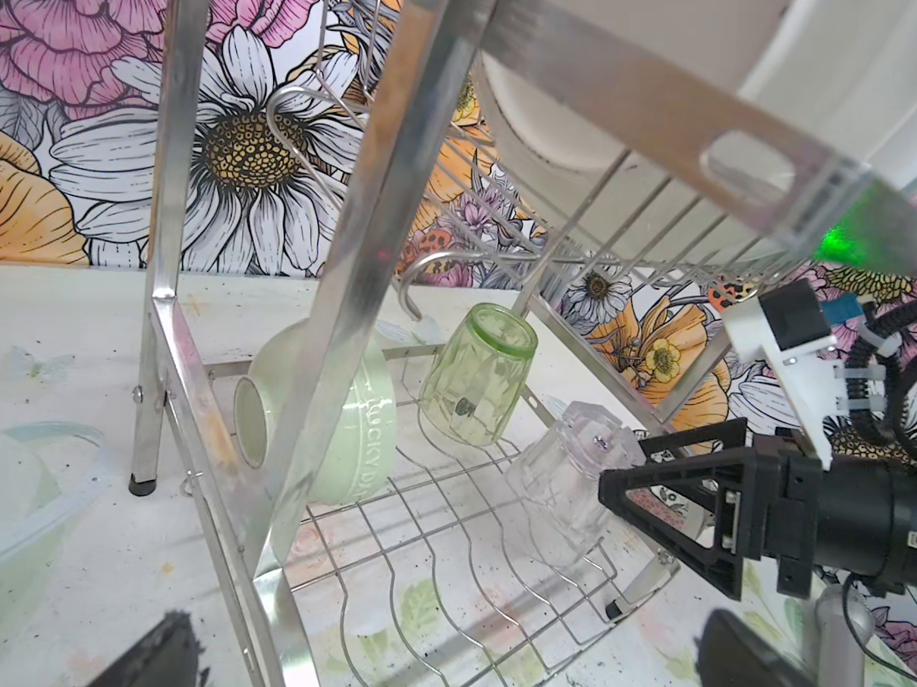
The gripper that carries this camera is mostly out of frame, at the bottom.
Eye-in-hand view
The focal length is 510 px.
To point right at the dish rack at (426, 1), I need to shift 0.1 inches to the left and 3.9 inches up.
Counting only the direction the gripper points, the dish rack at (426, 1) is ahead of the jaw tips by 1.8 inches.
